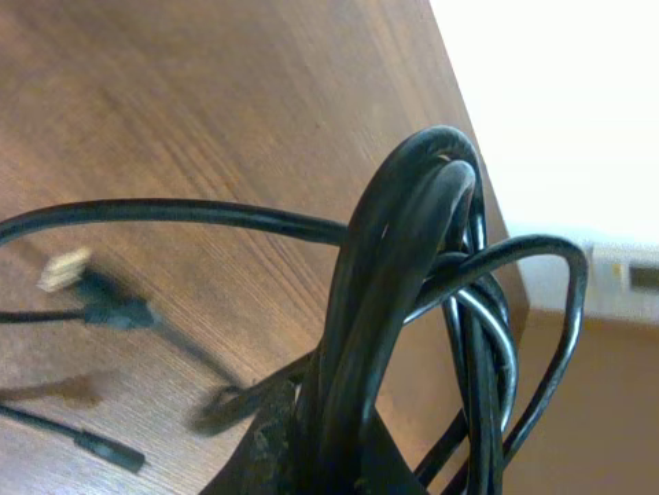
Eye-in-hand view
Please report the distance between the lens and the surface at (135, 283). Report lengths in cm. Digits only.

28.7

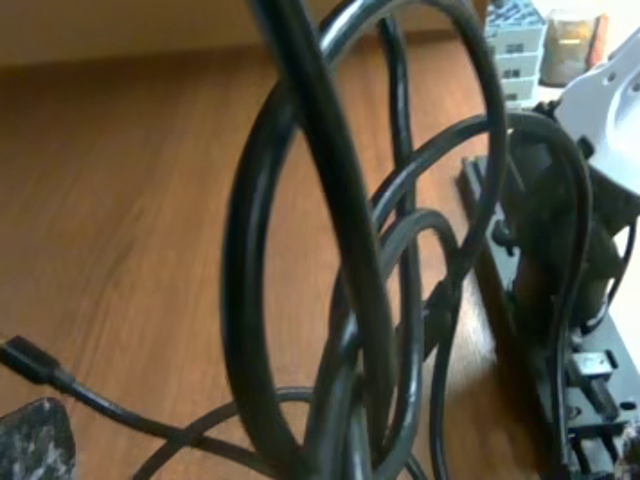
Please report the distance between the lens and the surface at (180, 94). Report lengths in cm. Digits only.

77.8

